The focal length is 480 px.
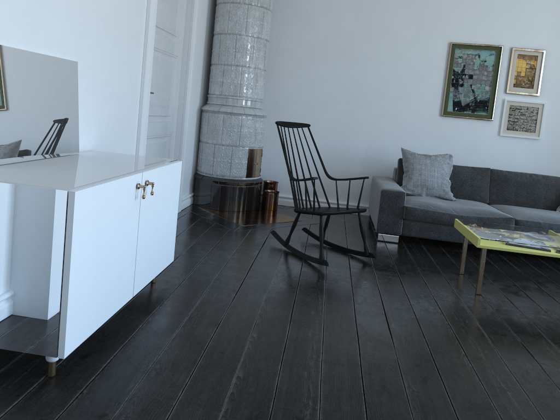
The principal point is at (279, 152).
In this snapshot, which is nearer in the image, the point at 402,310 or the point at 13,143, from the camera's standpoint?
the point at 13,143

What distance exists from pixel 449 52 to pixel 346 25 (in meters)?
1.17

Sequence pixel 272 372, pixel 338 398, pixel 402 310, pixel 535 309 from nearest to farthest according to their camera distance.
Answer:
pixel 338 398
pixel 272 372
pixel 402 310
pixel 535 309

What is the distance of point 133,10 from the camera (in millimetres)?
3266

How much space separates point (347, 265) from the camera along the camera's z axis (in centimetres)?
358

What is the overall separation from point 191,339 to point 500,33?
15.3ft

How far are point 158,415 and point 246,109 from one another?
3.60m

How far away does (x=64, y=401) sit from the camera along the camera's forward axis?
1.68 meters

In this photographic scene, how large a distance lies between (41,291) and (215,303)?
110 centimetres

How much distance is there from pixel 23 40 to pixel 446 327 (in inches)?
101

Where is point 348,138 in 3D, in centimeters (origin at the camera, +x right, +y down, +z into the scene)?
(78, -16, 550)

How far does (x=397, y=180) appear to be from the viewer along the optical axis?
5081 millimetres

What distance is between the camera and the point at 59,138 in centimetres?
248

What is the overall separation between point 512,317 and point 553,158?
302cm

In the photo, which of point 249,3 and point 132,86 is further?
point 249,3

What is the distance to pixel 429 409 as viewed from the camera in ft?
6.09

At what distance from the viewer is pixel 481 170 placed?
501 centimetres

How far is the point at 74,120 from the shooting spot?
2.61 meters

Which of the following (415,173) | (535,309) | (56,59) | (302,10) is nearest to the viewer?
(56,59)

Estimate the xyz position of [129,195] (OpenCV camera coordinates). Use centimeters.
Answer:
(-67, 19, 215)

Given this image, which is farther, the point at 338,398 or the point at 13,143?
the point at 13,143

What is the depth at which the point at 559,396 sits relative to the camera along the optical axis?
205cm

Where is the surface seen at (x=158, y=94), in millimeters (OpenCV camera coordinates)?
(-1023, -485, 4048)
